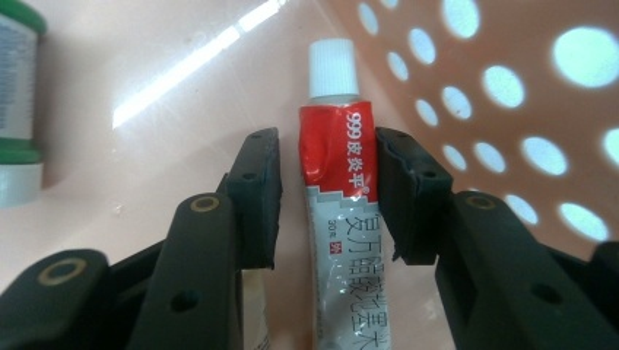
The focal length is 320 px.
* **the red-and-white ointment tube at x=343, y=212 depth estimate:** 9 centimetres
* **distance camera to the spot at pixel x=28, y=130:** 9 centimetres
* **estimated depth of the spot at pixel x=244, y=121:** 11 centimetres
